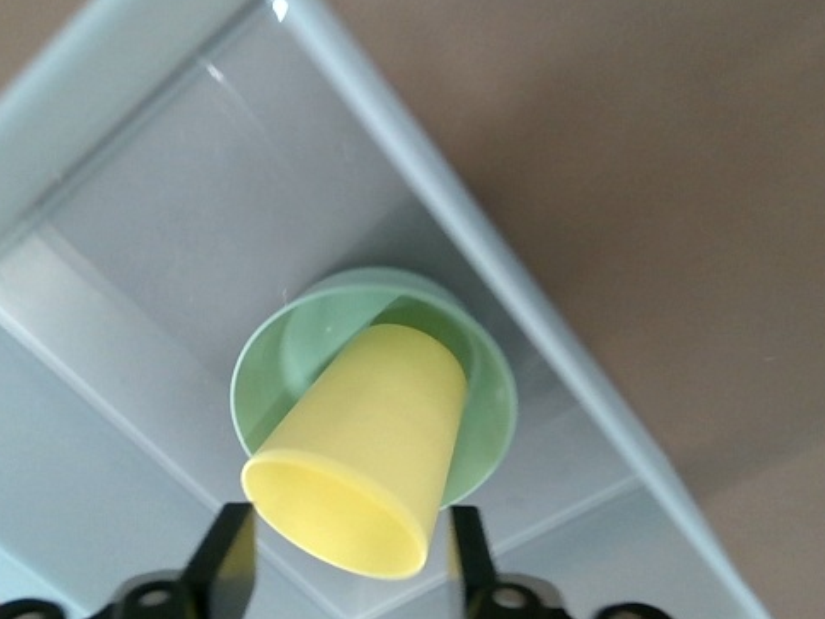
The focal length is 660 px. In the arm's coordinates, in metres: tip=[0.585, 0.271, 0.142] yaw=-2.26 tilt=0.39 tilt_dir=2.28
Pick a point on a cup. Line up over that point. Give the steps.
Cup: at (362, 444)
Spot straight below the gripper: (389, 287)
Error right in the image: about -0.003 m
Error up in the image: about -0.013 m
Image right, in the arm's axes = (cos(yaw), sin(yaw)) = (cos(-2.26), sin(-2.26)) = (-0.636, -0.772)
Image up, in the arm's axes = (-sin(yaw), cos(yaw)) = (0.772, -0.636)
Move = error right * image right + error up * image up = -0.003 * (-0.636, -0.772) + (-0.013) * (0.772, -0.636) = (-0.008, 0.011) m
Goal = tip + move = (0.585, 0.271) + (-0.008, 0.011) = (0.577, 0.282) m
Length of the move = sqrt((-0.008)^2 + 0.011^2) = 0.014 m
Already lined up (within 0.02 m)? 0.014 < 0.02, so yes
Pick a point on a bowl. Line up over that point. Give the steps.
Bowl: at (283, 358)
Spot straight below the gripper: (389, 287)
Error right in the image: about -0.052 m
Error up in the image: about -0.041 m
Image right, in the arm's axes = (cos(yaw), sin(yaw)) = (cos(-2.26), sin(-2.26)) = (-0.636, -0.772)
Image up, in the arm's axes = (-sin(yaw), cos(yaw)) = (0.772, -0.636)
Move = error right * image right + error up * image up = -0.052 * (-0.636, -0.772) + (-0.041) * (0.772, -0.636) = (0.001, 0.066) m
Goal = tip + move = (0.585, 0.271) + (0.001, 0.066) = (0.586, 0.337) m
Length of the move = sqrt(0.001^2 + 0.066^2) = 0.066 m
Already lined up (within 0.02 m)? 0.066 >= 0.02, so no
